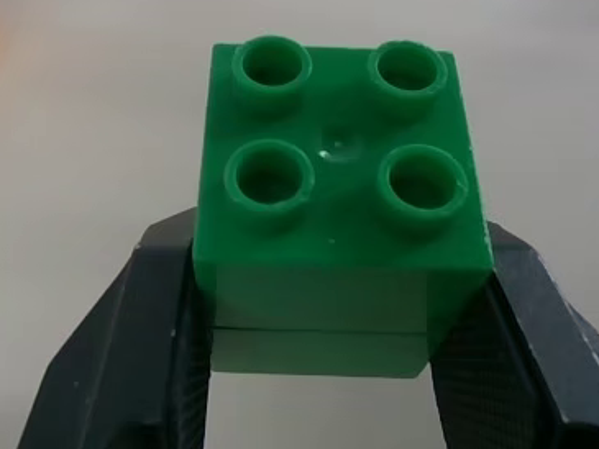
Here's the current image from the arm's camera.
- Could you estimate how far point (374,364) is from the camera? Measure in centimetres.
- Around 9.1 centimetres.
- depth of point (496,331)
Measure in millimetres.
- Around 71 millimetres.
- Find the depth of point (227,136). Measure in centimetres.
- Around 7.8 centimetres.
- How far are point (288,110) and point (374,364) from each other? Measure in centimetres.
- Around 3.7 centimetres.
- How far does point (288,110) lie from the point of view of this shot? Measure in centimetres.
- Around 7.9 centimetres.
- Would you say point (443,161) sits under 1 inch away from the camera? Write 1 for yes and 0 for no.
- 0
